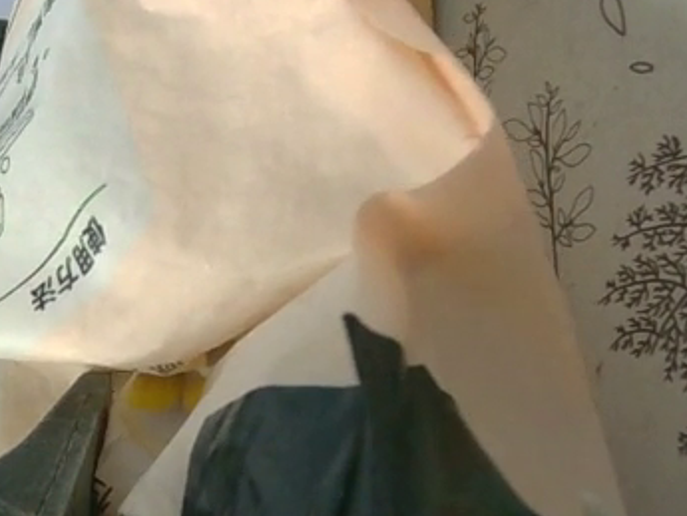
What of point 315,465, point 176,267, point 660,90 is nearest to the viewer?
point 315,465

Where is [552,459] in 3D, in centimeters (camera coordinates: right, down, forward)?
(2.1, 2.1, 9.6)

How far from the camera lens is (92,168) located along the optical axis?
111 mm

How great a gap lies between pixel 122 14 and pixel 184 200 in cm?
2.9

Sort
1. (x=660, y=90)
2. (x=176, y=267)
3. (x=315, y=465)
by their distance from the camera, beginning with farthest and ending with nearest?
(x=660, y=90)
(x=176, y=267)
(x=315, y=465)

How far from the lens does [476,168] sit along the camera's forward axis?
3.84 inches

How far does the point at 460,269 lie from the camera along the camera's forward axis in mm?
96

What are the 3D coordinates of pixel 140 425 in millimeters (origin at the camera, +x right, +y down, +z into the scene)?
(-27, 22, 111)

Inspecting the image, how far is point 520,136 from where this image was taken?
0.15m

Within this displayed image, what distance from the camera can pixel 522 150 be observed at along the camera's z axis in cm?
15.0

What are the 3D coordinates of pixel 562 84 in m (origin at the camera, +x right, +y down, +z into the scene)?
(0.033, -0.027, 0.144)

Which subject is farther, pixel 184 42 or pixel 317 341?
pixel 184 42

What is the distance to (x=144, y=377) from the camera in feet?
0.37

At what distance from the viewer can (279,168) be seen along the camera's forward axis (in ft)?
0.34

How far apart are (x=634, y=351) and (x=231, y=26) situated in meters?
0.07

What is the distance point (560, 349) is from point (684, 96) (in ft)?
0.14

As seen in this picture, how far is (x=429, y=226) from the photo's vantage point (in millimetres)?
95

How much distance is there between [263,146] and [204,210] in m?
0.01

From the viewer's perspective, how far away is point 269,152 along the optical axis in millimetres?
103

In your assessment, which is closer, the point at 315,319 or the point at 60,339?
the point at 315,319

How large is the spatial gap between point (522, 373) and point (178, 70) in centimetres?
5.5

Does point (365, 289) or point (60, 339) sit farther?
point (60, 339)

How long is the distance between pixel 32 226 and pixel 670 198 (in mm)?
87
